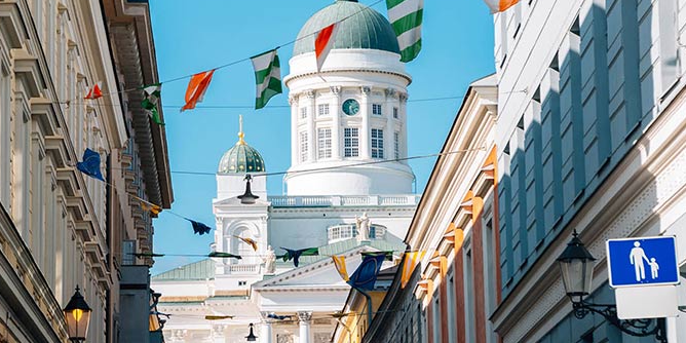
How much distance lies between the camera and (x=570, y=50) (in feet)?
70.5

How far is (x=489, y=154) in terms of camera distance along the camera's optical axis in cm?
3068

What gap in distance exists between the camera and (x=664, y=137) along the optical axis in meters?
15.9

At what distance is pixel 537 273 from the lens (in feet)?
78.8

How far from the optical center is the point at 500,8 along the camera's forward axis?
20070mm

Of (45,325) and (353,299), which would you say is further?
(353,299)

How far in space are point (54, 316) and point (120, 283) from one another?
1782 cm

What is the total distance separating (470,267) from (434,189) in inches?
208

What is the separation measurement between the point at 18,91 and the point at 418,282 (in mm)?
24491

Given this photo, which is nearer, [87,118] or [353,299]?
[87,118]

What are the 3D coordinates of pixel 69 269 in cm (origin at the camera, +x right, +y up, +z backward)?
(-379, -136, -2690)

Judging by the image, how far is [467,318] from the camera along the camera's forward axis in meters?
34.8

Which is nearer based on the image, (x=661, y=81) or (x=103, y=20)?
(x=661, y=81)

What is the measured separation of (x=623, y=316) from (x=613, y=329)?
311cm

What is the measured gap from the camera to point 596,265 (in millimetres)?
19887

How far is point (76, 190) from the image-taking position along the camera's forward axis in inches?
1047

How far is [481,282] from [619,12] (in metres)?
13.9

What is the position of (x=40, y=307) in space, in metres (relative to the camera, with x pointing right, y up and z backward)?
(-3.50, -1.57, -22.45)

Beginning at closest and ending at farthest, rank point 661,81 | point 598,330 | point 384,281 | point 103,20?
point 661,81 < point 598,330 < point 103,20 < point 384,281

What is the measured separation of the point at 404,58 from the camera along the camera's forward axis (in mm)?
22584

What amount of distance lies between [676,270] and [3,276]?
20.8ft

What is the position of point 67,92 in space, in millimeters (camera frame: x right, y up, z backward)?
(-3848, 1096, -27061)

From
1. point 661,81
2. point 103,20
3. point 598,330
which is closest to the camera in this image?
point 661,81
